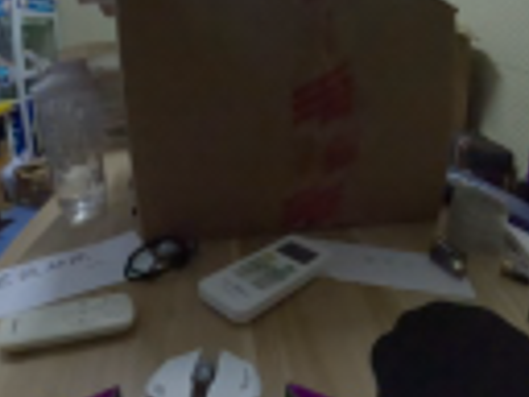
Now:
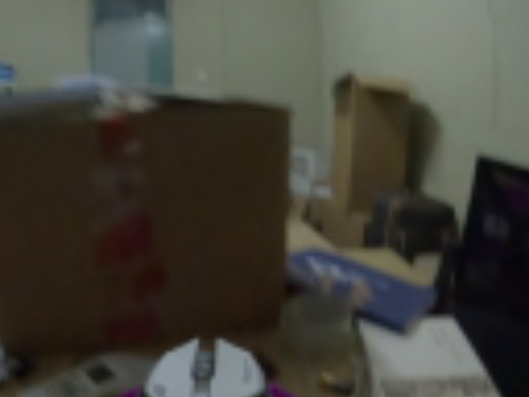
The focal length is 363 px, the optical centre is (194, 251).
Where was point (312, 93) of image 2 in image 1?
hidden
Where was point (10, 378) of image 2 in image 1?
[166, 267]
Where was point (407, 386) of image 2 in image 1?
out of view
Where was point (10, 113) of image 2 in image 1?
out of view
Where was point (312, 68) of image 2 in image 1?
hidden
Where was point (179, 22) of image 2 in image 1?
out of view
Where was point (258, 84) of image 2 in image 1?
hidden
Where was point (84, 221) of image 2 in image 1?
[284, 67]
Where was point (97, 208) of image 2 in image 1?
[299, 55]
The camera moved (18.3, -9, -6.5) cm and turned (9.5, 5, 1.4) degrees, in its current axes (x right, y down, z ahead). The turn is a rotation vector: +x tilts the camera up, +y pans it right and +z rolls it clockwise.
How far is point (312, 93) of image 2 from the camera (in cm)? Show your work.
Same point in image 1: hidden, so can't triangulate
Depth ≈ 343.4 cm
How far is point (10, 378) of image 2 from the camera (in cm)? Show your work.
Same point in image 1: (166, 267)
Lens distortion: too large to triangulate
Depth ≈ 40.8 cm
